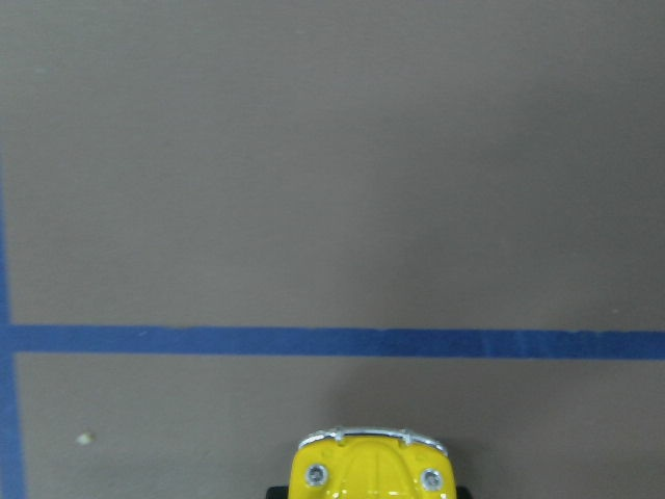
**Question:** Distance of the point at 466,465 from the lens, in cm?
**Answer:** About 17.3 centimetres

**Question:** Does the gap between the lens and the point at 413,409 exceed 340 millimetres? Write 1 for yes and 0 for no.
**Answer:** 0

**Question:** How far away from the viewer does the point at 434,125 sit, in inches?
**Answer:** About 6.4 inches

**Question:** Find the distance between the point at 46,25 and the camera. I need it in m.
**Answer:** About 0.162 metres

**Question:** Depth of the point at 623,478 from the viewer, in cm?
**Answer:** About 17.3 centimetres

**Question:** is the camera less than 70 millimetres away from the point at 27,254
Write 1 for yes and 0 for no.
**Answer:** 0

